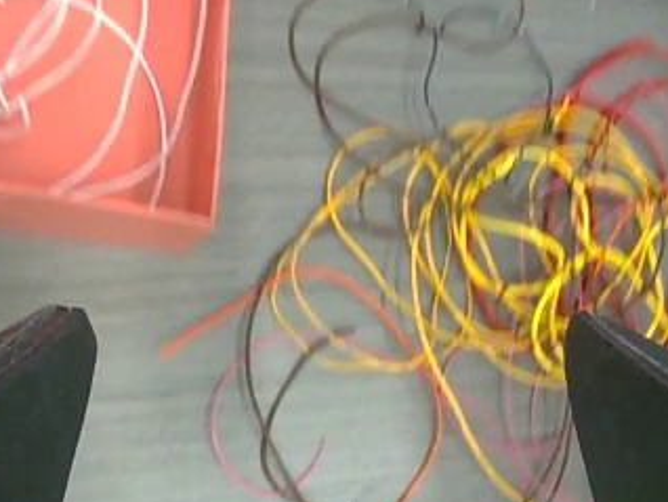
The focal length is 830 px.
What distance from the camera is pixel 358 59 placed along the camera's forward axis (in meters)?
0.415

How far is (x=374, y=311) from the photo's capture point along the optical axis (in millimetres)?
392

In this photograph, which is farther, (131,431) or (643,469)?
(131,431)

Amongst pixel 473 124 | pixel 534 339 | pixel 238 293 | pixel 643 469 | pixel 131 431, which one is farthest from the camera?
pixel 473 124

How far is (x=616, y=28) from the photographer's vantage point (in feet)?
1.548

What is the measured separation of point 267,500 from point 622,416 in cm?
26.3

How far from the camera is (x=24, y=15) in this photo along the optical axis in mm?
364

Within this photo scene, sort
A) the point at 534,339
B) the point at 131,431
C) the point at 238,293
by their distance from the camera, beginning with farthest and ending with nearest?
1. the point at 534,339
2. the point at 238,293
3. the point at 131,431

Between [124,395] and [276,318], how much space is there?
0.243ft

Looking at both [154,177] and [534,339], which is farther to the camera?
[534,339]

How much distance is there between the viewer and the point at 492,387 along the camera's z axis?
0.404m

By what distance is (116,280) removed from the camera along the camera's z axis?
35.8 cm

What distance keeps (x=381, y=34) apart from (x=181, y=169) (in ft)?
0.421

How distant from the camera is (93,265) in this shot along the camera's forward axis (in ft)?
1.169

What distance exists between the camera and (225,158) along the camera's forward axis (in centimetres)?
38.4

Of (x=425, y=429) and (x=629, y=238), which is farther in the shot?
(x=629, y=238)

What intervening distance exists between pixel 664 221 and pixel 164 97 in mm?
276

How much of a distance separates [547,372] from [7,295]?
0.255m

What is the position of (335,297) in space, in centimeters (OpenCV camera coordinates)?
(0.1, 2.2, 38.8)

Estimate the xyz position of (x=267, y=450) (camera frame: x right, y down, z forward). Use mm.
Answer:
(-29, 88, 365)

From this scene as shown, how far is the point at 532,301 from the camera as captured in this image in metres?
0.416

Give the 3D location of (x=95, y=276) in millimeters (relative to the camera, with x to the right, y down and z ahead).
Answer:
(-102, 11, 356)

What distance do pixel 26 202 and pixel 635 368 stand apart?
0.242m
